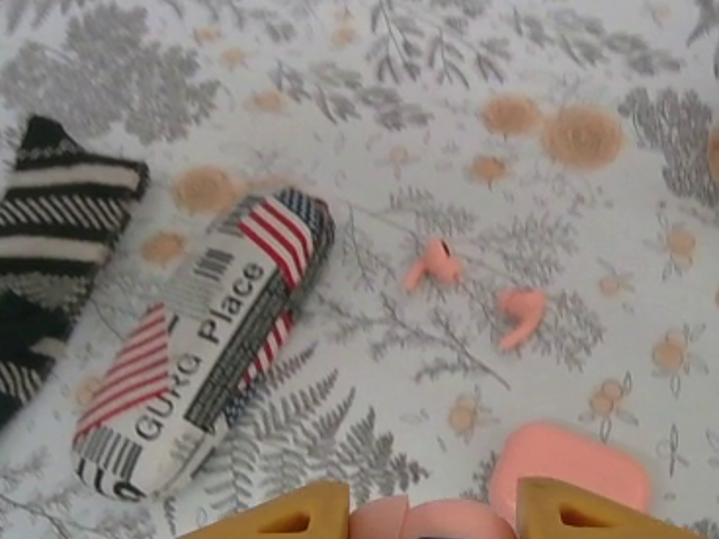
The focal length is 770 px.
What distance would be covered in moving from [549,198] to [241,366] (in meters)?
0.17

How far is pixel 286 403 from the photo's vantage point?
14.13 inches

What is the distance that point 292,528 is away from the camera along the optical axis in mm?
84

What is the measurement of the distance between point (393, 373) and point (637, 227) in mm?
139

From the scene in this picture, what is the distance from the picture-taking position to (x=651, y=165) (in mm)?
381

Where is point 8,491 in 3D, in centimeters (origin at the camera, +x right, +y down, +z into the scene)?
(-15.8, 10.0, 36.5)

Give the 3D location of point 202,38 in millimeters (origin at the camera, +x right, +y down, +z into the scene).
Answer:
(-98, -146, 491)

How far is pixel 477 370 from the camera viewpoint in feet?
1.14

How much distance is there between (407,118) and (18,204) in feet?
0.71

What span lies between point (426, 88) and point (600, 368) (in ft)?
0.62

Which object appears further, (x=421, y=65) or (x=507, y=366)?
(x=421, y=65)

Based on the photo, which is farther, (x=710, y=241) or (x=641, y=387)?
(x=710, y=241)

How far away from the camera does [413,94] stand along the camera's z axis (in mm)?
435

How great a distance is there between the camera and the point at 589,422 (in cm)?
32.6

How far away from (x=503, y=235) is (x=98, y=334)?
207 mm

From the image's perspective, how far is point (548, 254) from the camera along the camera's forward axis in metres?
0.37

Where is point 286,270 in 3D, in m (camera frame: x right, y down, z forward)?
(-0.033, 0.000, 0.359)

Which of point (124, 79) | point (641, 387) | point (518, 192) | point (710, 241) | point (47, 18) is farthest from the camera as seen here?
point (47, 18)

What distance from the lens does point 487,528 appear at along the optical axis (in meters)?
0.09

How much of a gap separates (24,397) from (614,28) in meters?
0.37

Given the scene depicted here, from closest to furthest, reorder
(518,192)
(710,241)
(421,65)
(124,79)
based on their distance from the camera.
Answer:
(710,241) < (518,192) < (421,65) < (124,79)

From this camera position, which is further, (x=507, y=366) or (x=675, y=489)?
(x=507, y=366)

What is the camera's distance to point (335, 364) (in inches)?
14.32
